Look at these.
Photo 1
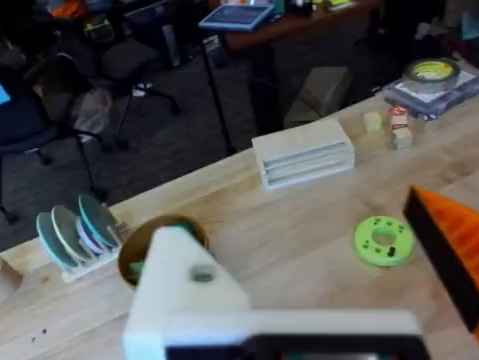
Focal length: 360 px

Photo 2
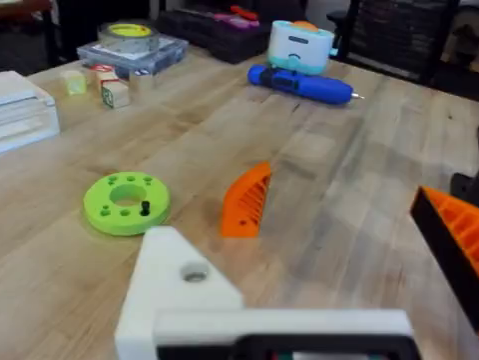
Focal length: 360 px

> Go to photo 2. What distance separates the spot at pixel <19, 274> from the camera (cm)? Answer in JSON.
{"answer_cm": 32}
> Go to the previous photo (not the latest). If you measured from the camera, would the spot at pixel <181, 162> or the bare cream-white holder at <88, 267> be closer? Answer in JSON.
{"answer": "bare cream-white holder at <88, 267>"}
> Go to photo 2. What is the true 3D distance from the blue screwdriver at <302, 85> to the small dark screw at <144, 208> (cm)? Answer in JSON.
{"answer_cm": 44}
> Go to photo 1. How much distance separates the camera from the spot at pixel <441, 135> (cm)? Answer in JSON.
{"answer_cm": 74}
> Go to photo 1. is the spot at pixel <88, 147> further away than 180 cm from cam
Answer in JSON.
{"answer": true}
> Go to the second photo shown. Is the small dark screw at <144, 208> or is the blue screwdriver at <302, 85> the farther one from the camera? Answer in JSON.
{"answer": "blue screwdriver"}
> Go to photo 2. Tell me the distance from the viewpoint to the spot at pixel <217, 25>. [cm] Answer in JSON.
{"answer_cm": 80}
